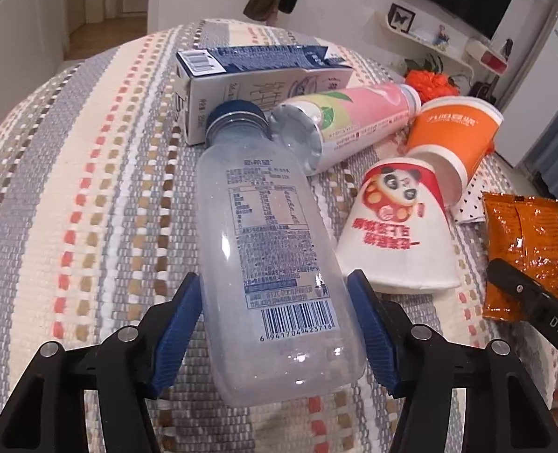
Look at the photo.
Question: How far is it from the spot at [162, 289] over to the spot at [94, 133]? Measure in inches. Just the number.
Answer: 4.9

Question: In this photo, does the spot at [162, 289] lie less than 4 in from the point the shot was taken from? Yes or no?
Answer: No.

Question: How far is the spot at [278, 450] away from the spot at [485, 323]? Measure in inches. Just the number.
Answer: 6.7

Question: Need the farther of the spot at [243, 119] and the spot at [278, 450] from the camera.
Answer: spot at [243, 119]

Question: What's the length of the vector from the spot at [190, 154] to the spot at [137, 185]? Measure in inches. Just the number.
Answer: 1.7

